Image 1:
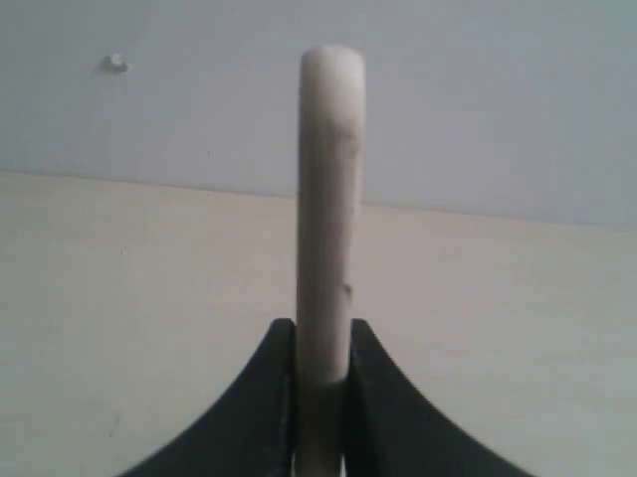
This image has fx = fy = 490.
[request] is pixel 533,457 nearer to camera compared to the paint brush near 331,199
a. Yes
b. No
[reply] b
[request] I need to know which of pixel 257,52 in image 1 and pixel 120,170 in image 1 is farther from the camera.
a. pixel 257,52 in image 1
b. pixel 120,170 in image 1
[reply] b
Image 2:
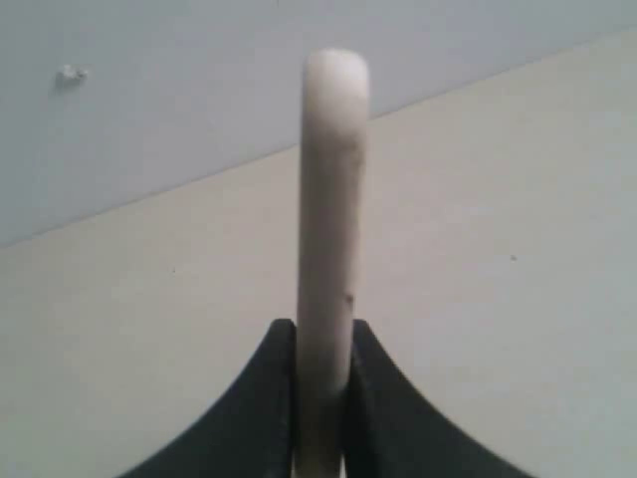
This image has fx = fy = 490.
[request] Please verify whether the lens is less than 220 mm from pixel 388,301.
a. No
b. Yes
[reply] a
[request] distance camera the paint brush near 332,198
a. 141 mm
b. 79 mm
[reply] b
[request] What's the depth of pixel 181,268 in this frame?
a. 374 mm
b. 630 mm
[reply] a
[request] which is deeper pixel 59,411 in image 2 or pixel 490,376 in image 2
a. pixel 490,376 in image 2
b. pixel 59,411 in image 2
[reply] b
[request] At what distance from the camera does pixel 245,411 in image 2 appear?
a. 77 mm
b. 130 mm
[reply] a
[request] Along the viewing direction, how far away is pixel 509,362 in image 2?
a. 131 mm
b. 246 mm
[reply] b
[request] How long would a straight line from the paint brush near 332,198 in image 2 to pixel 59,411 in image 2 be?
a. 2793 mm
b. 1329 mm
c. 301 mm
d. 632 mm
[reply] c
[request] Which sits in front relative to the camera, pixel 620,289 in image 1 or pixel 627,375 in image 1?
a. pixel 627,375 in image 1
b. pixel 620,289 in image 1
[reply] a
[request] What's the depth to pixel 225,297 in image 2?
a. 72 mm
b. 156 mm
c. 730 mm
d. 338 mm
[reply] d
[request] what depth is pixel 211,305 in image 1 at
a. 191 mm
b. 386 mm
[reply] b
